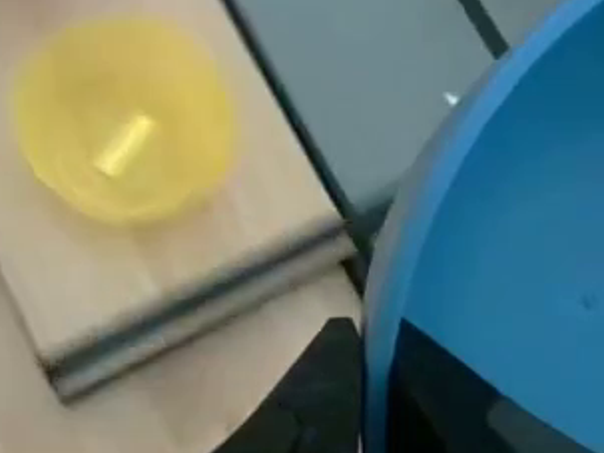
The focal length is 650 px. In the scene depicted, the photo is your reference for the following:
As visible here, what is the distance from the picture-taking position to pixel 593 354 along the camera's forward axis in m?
0.145

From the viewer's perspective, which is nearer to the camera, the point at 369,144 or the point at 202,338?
the point at 202,338

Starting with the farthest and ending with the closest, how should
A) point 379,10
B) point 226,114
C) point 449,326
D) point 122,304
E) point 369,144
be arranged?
point 379,10
point 369,144
point 226,114
point 122,304
point 449,326

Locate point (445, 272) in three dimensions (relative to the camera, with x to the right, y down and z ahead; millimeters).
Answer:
(28, 9, 127)

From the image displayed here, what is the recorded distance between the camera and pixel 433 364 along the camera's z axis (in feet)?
0.275

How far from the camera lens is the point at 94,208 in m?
0.356

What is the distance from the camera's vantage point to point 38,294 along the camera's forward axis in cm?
33.7

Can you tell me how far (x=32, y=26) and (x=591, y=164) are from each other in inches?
13.74

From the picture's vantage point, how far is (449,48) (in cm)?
168.3

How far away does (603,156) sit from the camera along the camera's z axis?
0.440ft

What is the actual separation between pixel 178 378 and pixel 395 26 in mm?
1426

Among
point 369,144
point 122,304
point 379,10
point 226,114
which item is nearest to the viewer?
point 122,304

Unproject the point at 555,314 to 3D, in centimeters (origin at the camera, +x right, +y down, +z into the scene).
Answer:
(5.5, 1.9, 14.1)

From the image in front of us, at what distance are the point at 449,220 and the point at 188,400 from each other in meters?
0.306

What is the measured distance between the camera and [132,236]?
365mm

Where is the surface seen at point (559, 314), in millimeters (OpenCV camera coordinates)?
(56, 19, 141)

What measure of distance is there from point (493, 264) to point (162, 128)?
0.294m

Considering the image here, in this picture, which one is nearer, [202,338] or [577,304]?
[577,304]

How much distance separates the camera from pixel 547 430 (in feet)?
0.217

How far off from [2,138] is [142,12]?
0.121m

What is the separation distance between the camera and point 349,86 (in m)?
1.542

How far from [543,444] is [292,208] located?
0.343 m

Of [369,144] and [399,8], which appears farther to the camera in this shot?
[399,8]
